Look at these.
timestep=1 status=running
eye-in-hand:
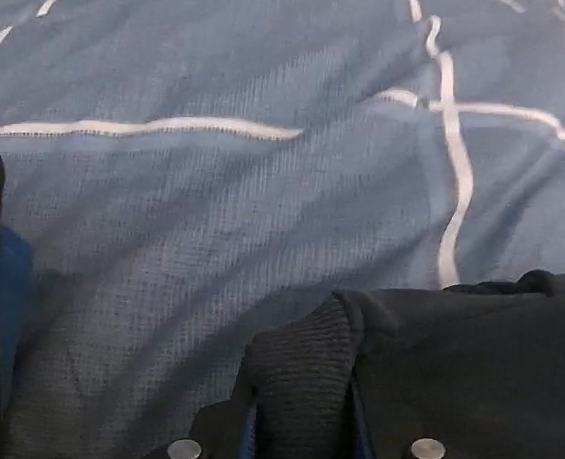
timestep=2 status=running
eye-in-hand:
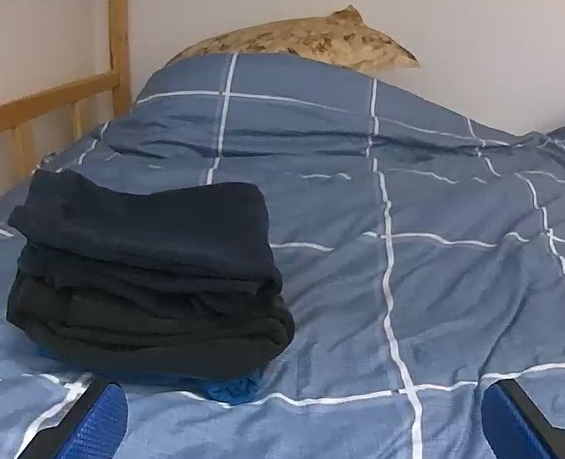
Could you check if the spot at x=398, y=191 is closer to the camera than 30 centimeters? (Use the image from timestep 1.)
yes
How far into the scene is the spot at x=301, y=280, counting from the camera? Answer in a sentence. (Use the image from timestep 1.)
The camera sees the spot at x=301, y=280 at a depth of 15.4 centimeters.
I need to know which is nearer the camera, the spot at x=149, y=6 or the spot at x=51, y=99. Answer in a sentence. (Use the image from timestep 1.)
In the depth comparison of the spot at x=149, y=6 and the spot at x=51, y=99, the closer one is the spot at x=51, y=99.
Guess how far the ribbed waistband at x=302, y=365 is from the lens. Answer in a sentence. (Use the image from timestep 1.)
The ribbed waistband at x=302, y=365 has a depth from the camera of 9.9 centimeters.
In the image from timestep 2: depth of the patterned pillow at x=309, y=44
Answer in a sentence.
Along the camera's viewing axis, the patterned pillow at x=309, y=44 is 95.8 centimeters out.
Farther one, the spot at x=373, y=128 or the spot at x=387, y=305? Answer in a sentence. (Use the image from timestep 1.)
Seen from the camera, of the spot at x=373, y=128 and the spot at x=387, y=305 the further one is the spot at x=373, y=128.
